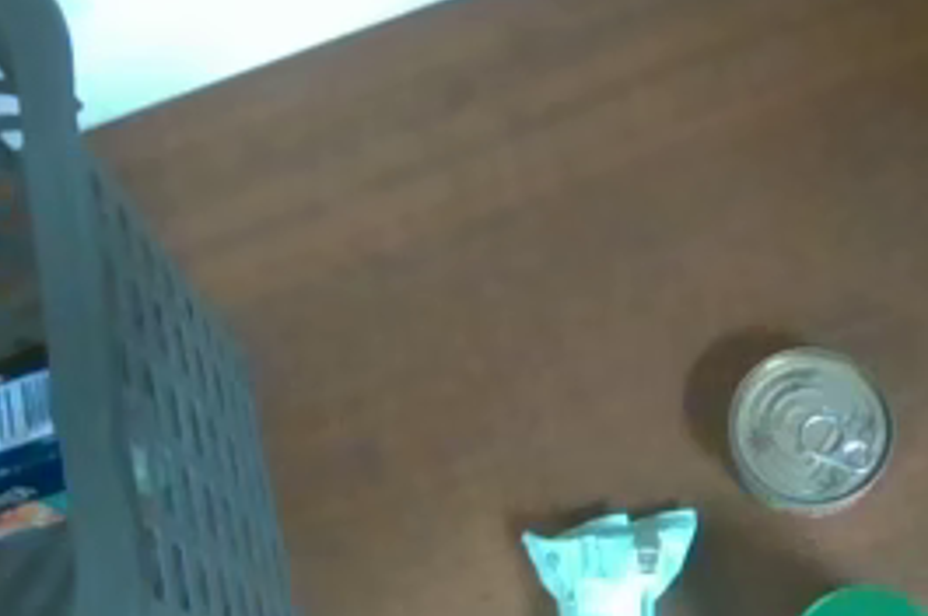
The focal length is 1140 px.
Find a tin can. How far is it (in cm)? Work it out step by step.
Position in the image: (807, 418)
Edges: (810, 348), (810, 512)
Span in the image = 512 - 348 = 164 px
True span ≈ 7.7 cm
Depth = focal length × true span / span in the image = 1140 × 7.7 / 164 = 53.5 cm
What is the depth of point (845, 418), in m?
0.53
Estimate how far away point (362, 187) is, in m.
0.65
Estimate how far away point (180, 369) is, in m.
0.45
